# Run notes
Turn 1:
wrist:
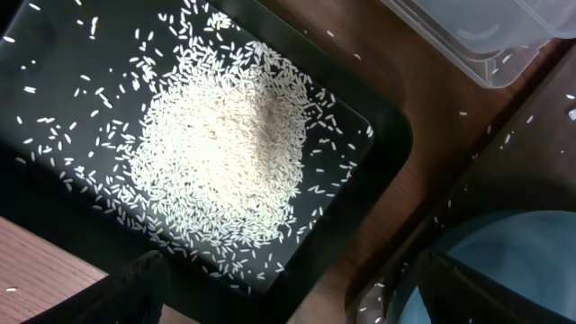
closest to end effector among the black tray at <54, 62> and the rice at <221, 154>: The rice.
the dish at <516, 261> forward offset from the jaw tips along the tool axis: 11 centimetres.
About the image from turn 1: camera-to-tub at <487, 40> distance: 21 centimetres.
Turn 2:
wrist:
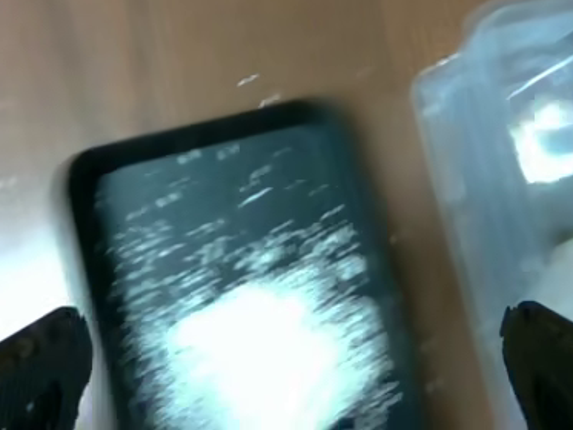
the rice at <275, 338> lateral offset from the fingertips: Left: 1 centimetre.
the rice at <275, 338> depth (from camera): 34 centimetres.
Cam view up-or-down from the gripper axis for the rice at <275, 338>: Down.
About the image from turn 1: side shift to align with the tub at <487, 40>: Right: 14 centimetres.
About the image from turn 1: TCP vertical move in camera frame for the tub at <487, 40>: Up.
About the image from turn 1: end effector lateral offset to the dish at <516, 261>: Right: 19 centimetres.
